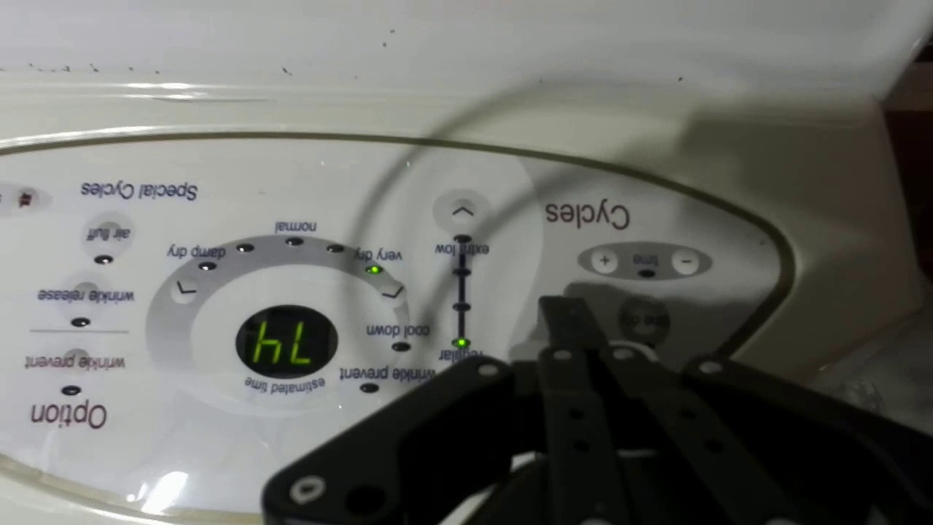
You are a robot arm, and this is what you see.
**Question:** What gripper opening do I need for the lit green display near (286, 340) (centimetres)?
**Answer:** 3.4 centimetres

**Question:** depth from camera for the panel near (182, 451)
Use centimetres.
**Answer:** 17.5 centimetres

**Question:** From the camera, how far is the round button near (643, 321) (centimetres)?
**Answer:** 18.8 centimetres

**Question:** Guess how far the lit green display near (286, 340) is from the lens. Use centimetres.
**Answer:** 18.3 centimetres

